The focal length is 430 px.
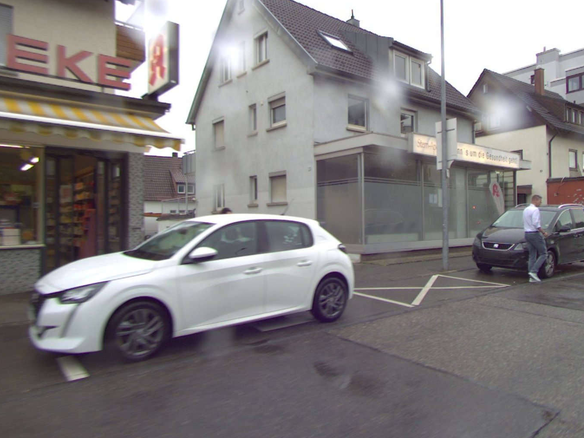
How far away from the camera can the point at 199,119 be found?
20.7m

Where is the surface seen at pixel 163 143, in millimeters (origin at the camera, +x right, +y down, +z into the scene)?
(-1953, -1110, 6690)

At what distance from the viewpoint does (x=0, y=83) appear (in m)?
6.74

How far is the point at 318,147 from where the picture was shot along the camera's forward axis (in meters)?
13.7

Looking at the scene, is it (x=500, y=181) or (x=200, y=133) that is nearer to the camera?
(x=500, y=181)

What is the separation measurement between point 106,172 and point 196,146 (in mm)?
12514

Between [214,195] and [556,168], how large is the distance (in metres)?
19.9

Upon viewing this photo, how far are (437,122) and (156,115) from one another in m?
7.07

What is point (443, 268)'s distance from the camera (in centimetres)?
1057

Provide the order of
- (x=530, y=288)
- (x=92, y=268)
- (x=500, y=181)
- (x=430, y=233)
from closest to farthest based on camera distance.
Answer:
(x=92, y=268) → (x=530, y=288) → (x=430, y=233) → (x=500, y=181)

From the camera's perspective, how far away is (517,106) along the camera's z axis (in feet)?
84.2

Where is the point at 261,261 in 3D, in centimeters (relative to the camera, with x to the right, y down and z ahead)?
(-37, 49, 524)

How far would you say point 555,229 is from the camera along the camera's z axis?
391 inches

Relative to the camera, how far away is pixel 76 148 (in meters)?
8.19

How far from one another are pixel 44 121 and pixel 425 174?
13.5 m

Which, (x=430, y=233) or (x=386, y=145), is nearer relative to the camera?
(x=386, y=145)

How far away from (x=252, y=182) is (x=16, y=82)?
10.7m

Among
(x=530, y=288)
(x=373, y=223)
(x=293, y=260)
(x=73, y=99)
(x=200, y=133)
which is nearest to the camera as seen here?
(x=293, y=260)

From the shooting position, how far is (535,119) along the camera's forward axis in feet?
81.1

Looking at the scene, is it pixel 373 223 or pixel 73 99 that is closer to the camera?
pixel 73 99

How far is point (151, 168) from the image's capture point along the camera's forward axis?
45.0 m

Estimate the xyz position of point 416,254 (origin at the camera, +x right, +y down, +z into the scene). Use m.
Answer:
(3.93, 1.07, 13.32)

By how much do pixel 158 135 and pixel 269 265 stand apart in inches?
110
